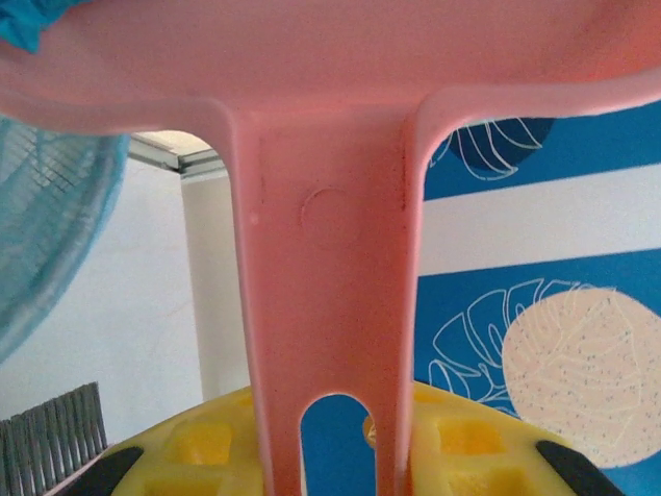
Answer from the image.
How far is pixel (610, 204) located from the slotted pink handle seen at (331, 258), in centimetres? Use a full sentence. The Euclidean distance from pixel (610, 204) to the slotted pink handle seen at (331, 258) measures 61.7 centimetres.
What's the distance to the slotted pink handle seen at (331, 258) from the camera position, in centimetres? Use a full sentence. Seen from the camera, the slotted pink handle seen at (331, 258) lies at a depth of 6.4 centimetres.
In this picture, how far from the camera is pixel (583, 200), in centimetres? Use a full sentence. In camera coordinates, pixel (583, 200) has a depth of 55.7 centimetres.
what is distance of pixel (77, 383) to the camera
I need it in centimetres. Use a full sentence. The camera sees pixel (77, 383) at a depth of 42.9 centimetres.
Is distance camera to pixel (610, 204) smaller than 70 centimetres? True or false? True.
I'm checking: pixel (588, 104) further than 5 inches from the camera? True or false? False.
